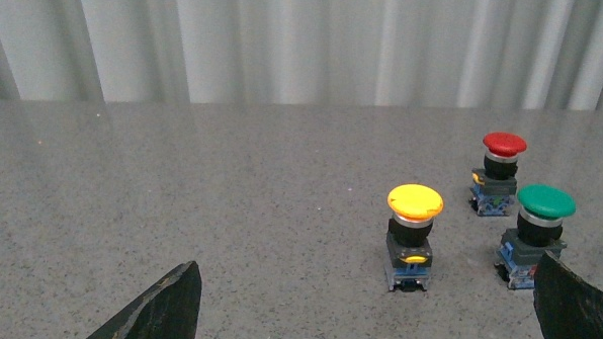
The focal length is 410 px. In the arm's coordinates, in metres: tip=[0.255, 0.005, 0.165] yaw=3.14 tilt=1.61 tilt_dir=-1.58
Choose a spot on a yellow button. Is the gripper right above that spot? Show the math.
Yellow button: pixel (413, 234)
Spot straight below the gripper: below the picture
Offset right in the picture ~ 0.056 m
Offset up in the picture ~ 0.152 m
Picture right, in the arm's axes = (cos(yaw), sin(yaw)) = (cos(3.14), sin(3.14)) = (-1.000, 0.002)
Picture up, in the arm's axes = (-sin(yaw), cos(yaw)) = (-0.002, -1.000)
Move = offset right * picture right + offset up * picture up = 0.056 * (-1.000, 0.002) + 0.152 * (-0.002, -1.000) = (-0.056, -0.152) m
Goal = tip + move = (0.255, 0.005) + (-0.056, -0.152) = (0.199, -0.147) m
Distance to move = sqrt((-0.056)**2 + (-0.152)**2) = 0.162 m
Lined up (within 0.02 m)? 0.162 >= 0.02, so no
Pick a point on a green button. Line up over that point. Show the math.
Green button: pixel (538, 232)
Spot straight below the gripper: below the picture
Offset right in the picture ~ 0.147 m
Offset up in the picture ~ 0.156 m
Picture right, in the arm's axes = (cos(yaw), sin(yaw)) = (cos(3.14), sin(3.14)) = (-1.000, 0.002)
Picture up, in the arm's axes = (-sin(yaw), cos(yaw)) = (-0.002, -1.000)
Move = offset right * picture right + offset up * picture up = 0.147 * (-1.000, 0.002) + 0.156 * (-0.002, -1.000) = (-0.147, -0.156) m
Goal = tip + move = (0.255, 0.005) + (-0.147, -0.156) = (0.108, -0.151) m
Distance to move = sqrt((-0.147)**2 + (-0.156)**2) = 0.214 m
Lined up already (within 0.02 m)? 0.214 >= 0.02, so no
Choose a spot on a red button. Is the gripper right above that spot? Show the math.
Red button: pixel (499, 169)
Spot straight below the gripper: below the picture
Offset right in the picture ~ 0.159 m
Offset up in the picture ~ 0.259 m
Picture right, in the arm's axes = (cos(yaw), sin(yaw)) = (cos(3.14), sin(3.14)) = (-1.000, 0.002)
Picture up, in the arm's axes = (-sin(yaw), cos(yaw)) = (-0.002, -1.000)
Move = offset right * picture right + offset up * picture up = 0.159 * (-1.000, 0.002) + 0.259 * (-0.002, -1.000) = (-0.160, -0.259) m
Goal = tip + move = (0.255, 0.005) + (-0.160, -0.259) = (0.095, -0.254) m
Distance to move = sqrt((-0.160)**2 + (-0.259)**2) = 0.304 m
Lined up (within 0.02 m)? 0.304 >= 0.02, so no
